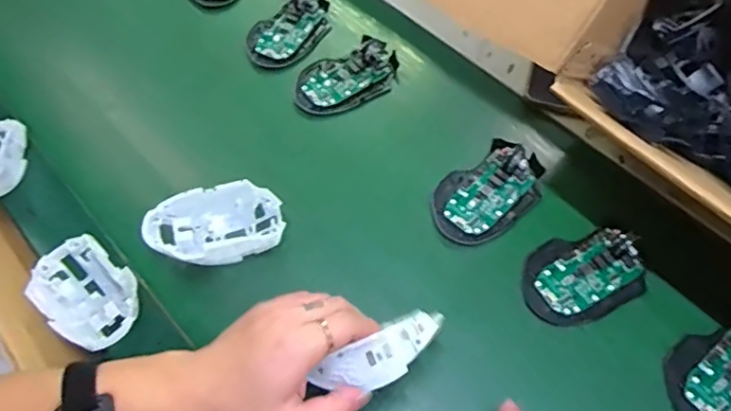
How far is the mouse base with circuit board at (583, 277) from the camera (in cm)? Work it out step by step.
Endpoints: (521, 278), (645, 278)
Actual size: about 10.3 cm
Apparent size = 645 - 521 = 124 px
Focal length: about 580 px
Depth = focal length * actual size / apparent size = 580 * 10.3 / 124 = 48.2 cm
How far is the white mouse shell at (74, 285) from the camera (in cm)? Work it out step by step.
Endpoints: (40, 257), (128, 333)
Actual size: about 9.5 cm
Apparent size = sqrt((128 - 40)^2 + (333 - 257)^2) = 116 px
Depth = focal length * actual size / apparent size = 580 * 9.5 / 116 = 47.5 cm
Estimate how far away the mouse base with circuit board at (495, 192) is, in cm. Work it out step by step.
Endpoints: (437, 231), (535, 154)
Actual size: about 11.3 cm
Apparent size = sqrt((535 - 437)^2 + (231 - 154)^2) = 125 px
Depth = focal length * actual size / apparent size = 580 * 11.3 / 125 = 52.4 cm
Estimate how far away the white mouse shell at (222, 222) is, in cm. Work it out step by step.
Endpoints: (142, 237), (281, 212)
Actual size: about 12.4 cm
Apparent size = sqrt((281 - 142)^2 + (237 - 212)^2) = 141 px
Depth = focal length * actual size / apparent size = 580 * 12.4 / 141 = 51.0 cm
